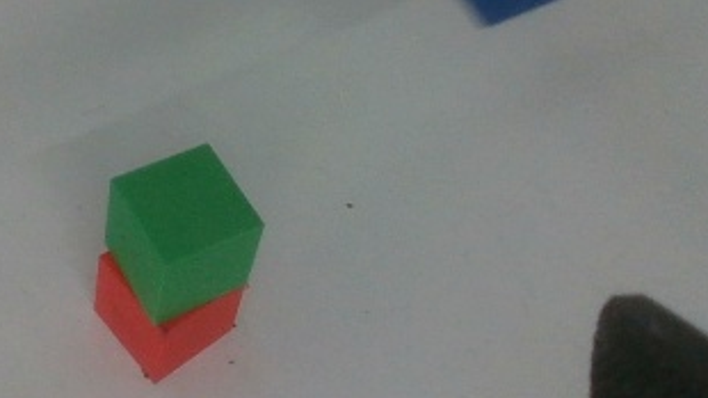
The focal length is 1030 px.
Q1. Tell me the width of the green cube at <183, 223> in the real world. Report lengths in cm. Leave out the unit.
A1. 6.6

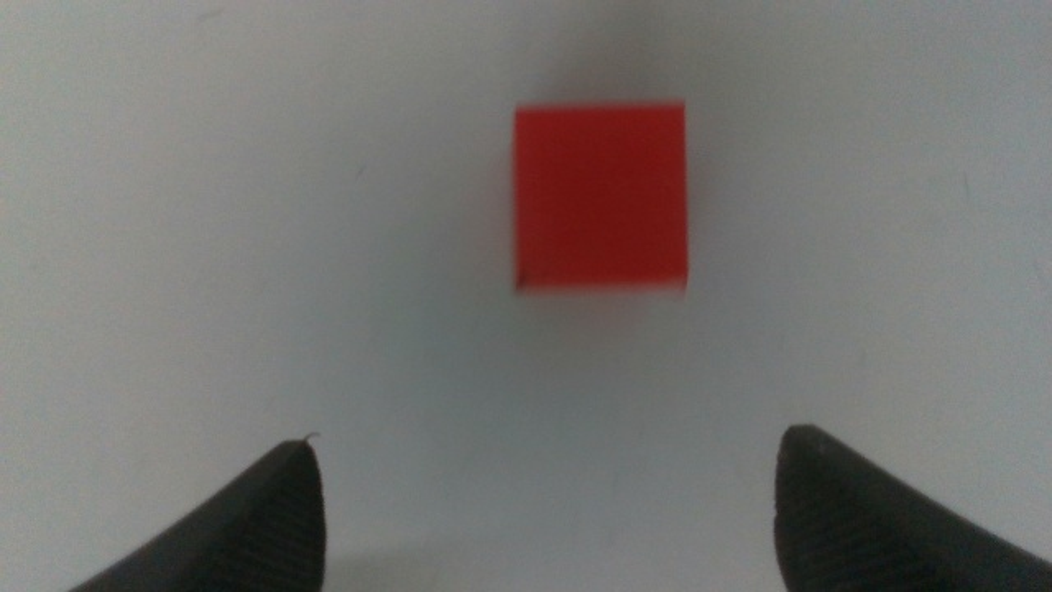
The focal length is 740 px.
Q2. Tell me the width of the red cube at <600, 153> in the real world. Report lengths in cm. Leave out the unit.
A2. 4.8

